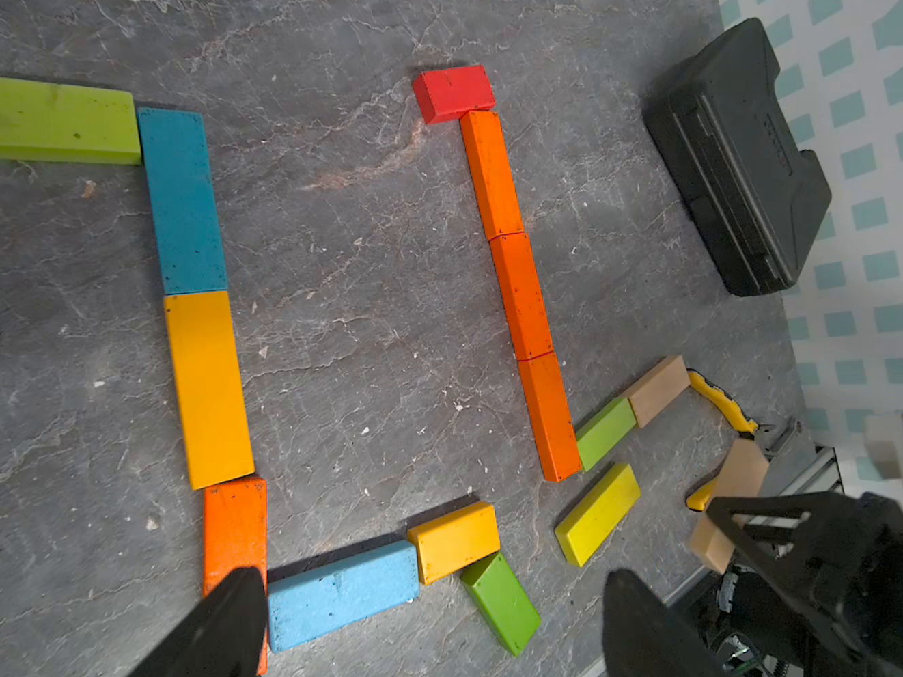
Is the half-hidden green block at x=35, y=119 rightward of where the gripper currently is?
No.
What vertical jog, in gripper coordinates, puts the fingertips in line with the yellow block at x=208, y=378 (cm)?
In the end effector's frame, the vertical correction needed to align with the yellow block at x=208, y=378 is 3 cm down.
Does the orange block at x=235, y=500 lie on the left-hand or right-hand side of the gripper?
I'd say left.
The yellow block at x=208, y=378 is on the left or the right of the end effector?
Left, no doubt.
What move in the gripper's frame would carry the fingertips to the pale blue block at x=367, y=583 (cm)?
It's 4 cm to the left, 15 cm down and 11 cm forward.
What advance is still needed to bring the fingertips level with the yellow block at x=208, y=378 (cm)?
That'd be 13 cm.
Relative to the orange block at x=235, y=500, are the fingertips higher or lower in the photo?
In the photo, the fingertips appear lower than the orange block at x=235, y=500.
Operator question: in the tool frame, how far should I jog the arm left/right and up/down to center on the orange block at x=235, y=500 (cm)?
In the tool frame, pointing the fingers straight at the orange block at x=235, y=500 calls for a shift of 10 cm to the left and 8 cm down.
